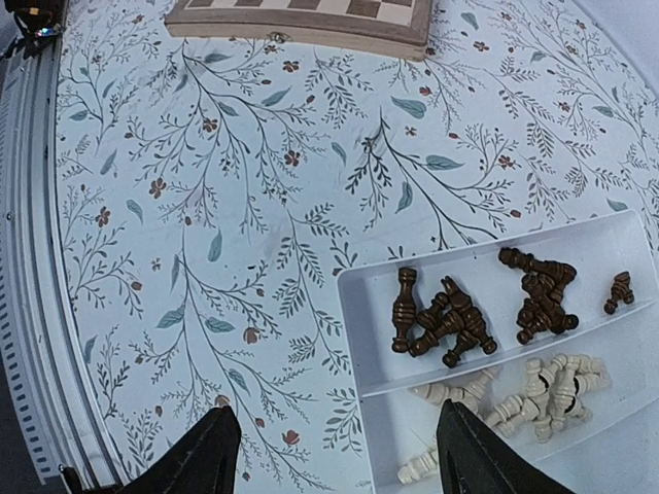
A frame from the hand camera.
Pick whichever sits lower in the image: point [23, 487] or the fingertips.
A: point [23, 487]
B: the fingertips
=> A
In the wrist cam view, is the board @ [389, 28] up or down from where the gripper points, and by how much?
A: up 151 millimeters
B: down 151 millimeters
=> A
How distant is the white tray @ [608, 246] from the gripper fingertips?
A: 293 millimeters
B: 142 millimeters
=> A
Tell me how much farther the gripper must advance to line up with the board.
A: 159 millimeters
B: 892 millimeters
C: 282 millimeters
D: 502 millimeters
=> C
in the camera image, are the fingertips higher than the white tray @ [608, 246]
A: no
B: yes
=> A
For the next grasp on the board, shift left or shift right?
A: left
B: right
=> B
